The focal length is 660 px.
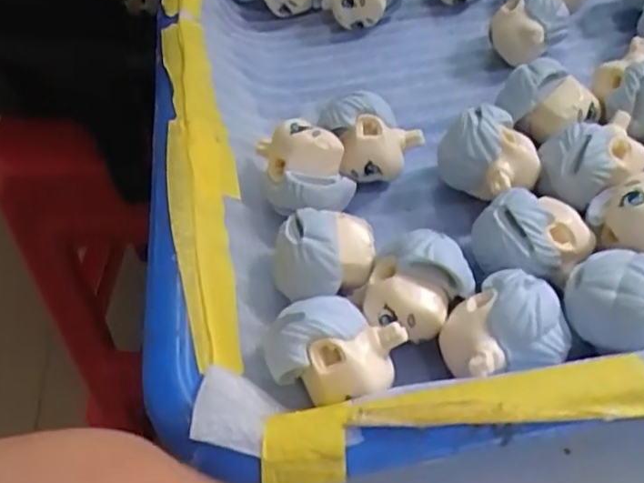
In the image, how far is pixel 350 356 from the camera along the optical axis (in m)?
0.137

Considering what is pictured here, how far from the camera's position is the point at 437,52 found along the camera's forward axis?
226 mm

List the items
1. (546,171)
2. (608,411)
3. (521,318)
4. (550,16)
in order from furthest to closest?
(550,16), (546,171), (521,318), (608,411)

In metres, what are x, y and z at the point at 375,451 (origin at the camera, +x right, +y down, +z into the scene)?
(0.010, 0.038, 0.121)

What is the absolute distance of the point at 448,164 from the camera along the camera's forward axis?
18.2cm

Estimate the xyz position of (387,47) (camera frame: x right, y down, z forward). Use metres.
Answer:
(0.023, -0.069, 0.234)

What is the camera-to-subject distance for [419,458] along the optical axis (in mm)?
121

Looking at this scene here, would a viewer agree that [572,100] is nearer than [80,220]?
Yes

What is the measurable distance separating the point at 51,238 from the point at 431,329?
1.978 feet

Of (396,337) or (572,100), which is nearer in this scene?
(396,337)

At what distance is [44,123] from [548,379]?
0.592 m

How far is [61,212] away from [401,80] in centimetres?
51.0

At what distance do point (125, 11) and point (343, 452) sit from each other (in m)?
0.731

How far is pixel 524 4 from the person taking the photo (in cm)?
21.0

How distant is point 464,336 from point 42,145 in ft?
1.884

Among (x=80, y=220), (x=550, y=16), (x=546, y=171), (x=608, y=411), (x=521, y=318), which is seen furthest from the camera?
(x=80, y=220)

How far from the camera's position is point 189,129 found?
0.178 meters

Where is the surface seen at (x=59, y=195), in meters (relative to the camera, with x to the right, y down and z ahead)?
(-0.257, -0.045, 0.637)

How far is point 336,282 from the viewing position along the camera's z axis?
0.153 meters

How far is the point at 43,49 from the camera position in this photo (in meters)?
0.543

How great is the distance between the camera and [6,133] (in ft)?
2.033

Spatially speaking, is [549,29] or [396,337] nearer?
[396,337]

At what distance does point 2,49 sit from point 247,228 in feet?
1.613
